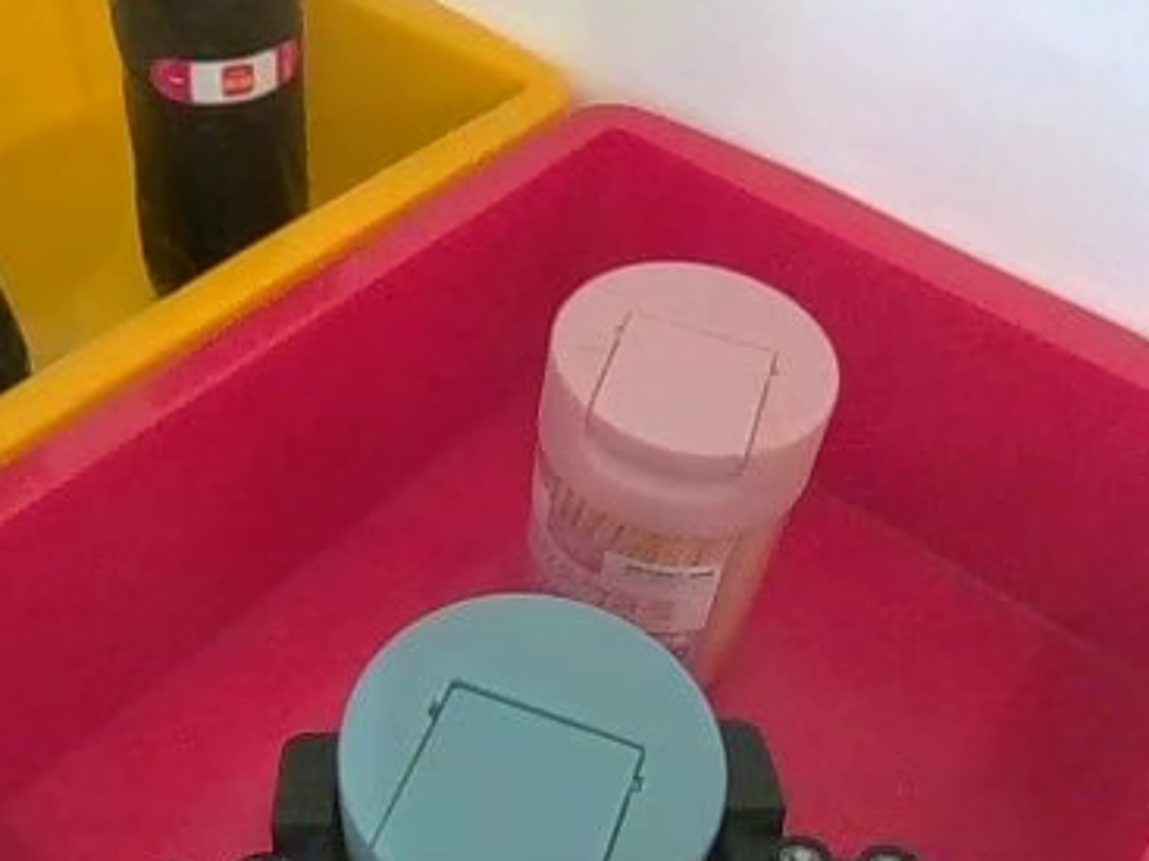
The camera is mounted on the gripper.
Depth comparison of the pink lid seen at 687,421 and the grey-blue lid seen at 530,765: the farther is the pink lid.
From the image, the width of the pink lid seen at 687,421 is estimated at 4.6 centimeters.
